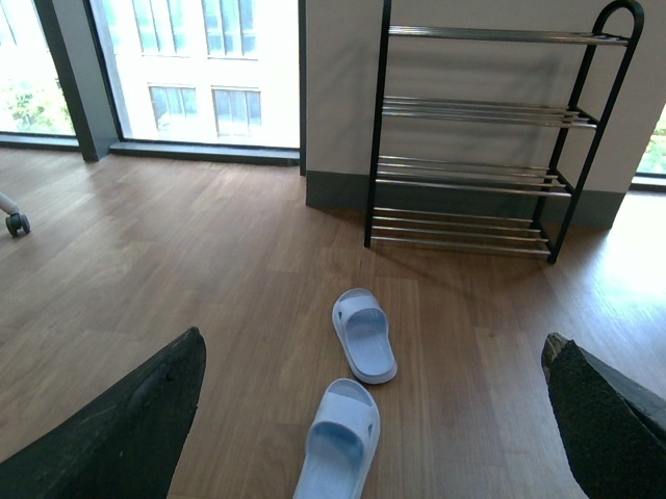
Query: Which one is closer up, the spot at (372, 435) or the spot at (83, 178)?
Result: The spot at (372, 435)
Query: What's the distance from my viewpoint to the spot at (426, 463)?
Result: 60.8 centimetres
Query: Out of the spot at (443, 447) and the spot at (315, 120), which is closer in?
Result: The spot at (443, 447)
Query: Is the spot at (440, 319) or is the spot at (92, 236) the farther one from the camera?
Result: The spot at (92, 236)
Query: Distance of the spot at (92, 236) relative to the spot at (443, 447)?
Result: 109.3 centimetres
